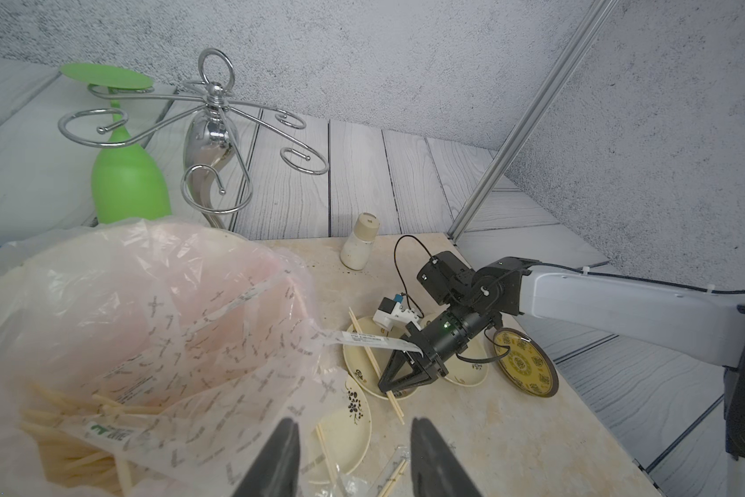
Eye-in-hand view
[request] Quick check: fingertips to the liner seen at [64, 419], along the approach axis, how far?
[reply] Around 6.4 centimeters
[request] In the left-right direction, how far is the liner seen at [64, 419] from the fingers?
[reply] Left: 18.1 centimeters
